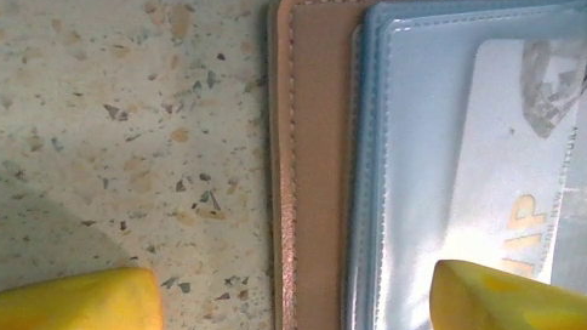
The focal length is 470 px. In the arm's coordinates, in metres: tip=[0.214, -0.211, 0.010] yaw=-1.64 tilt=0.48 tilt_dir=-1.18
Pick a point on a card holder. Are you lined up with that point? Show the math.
Card holder: pixel (315, 185)
Spot straight below the gripper: (278, 275)
Error right in the picture ~ 0.008 m
Error up in the picture ~ 0.019 m
Picture right, in the arm's axes = (cos(yaw), sin(yaw)) = (cos(-1.64), sin(-1.64)) = (-0.069, -0.998)
Picture up, in the arm's axes = (-sin(yaw), cos(yaw)) = (0.998, -0.069)
Move = error right * picture right + error up * picture up = 0.008 * (-0.069, -0.998) + 0.019 * (0.998, -0.069) = (0.018, -0.009) m
Target = tip + move = (0.214, -0.211) + (0.018, -0.009) = (0.232, -0.220) m
Distance to move = sqrt(0.018**2 + (-0.009)**2) = 0.02012 m
Lined up (within 0.02 m)? 0.02012 >= 0.02, so no
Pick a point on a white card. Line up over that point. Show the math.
White card: pixel (522, 148)
Spot straight below the gripper: (278, 275)
Error right in the picture ~ 0.056 m
Error up in the picture ~ 0.022 m
Picture right, in the arm's axes = (cos(yaw), sin(yaw)) = (cos(-1.64), sin(-1.64)) = (-0.069, -0.998)
Picture up, in the arm's axes = (-sin(yaw), cos(yaw)) = (0.998, -0.069)
Move = error right * picture right + error up * picture up = 0.056 * (-0.069, -0.998) + 0.022 * (0.998, -0.069) = (0.018, -0.057) m
Target = tip + move = (0.214, -0.211) + (0.018, -0.057) = (0.232, -0.268) m
Distance to move = sqrt(0.018**2 + (-0.057)**2) = 0.060 m
Lined up to begin with (within 0.02 m)? 0.060 >= 0.02, so no
